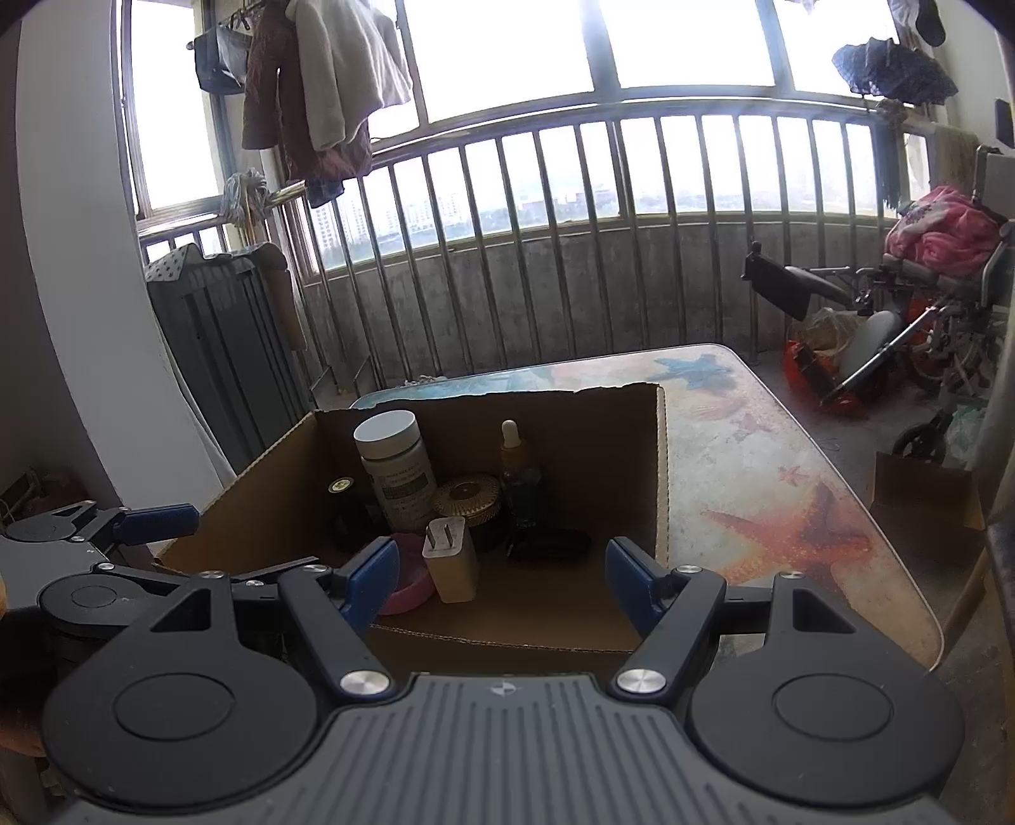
Would the gold patterned lid at pixel (470, 497) make it through a 100 millimeters-wide passage? Answer in JSON. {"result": true}
What's the 3D distance the box at pixel (597, 442) to the gold patterned lid at pixel (470, 497)? I need it in mm. Answer in JSON. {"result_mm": 110}
Give me the range from the camera to the box at pixel (597, 442). I need it in mm. Answer in JSON. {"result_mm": 346}
